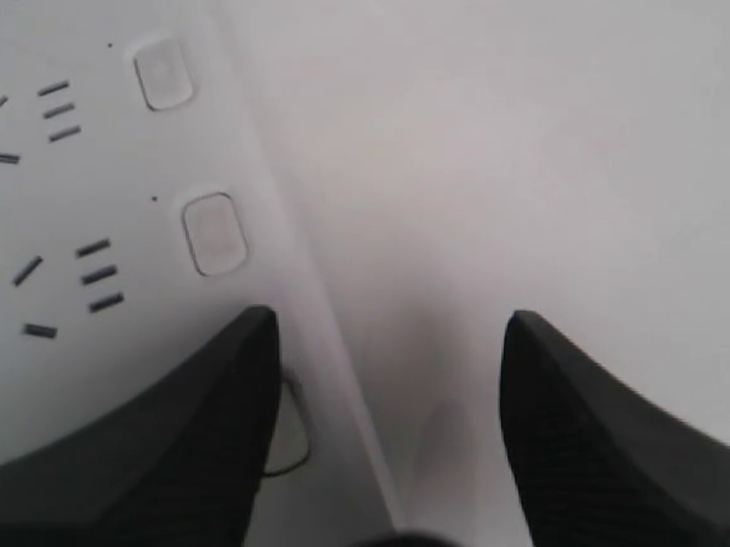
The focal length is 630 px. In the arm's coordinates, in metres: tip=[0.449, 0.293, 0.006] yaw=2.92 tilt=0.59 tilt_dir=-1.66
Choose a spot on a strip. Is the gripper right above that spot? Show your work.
Strip: pixel (53, 188)
Where the gripper would land: (395, 385)
Error right in the picture ≈ -0.070 m
Error up in the picture ≈ 0.039 m
Picture right, in the arm's axes = (cos(yaw), sin(yaw)) = (cos(2.92), sin(2.92)) = (-0.976, 0.220)
Picture up, in the arm's axes = (-sin(yaw), cos(yaw)) = (-0.220, -0.976)
Move = error right × picture right + error up × picture up = -0.070 × (-0.976, 0.220) + 0.039 × (-0.220, -0.976) = (0.060, -0.053) m
Target = tip + move = (0.449, 0.293) + (0.060, -0.053) = (0.509, 0.240) m
Length of the move = √(0.060² + (-0.053)²) = 0.080 m
Lined up (within 0.02 m)? 0.080 ≥ 0.02, so no
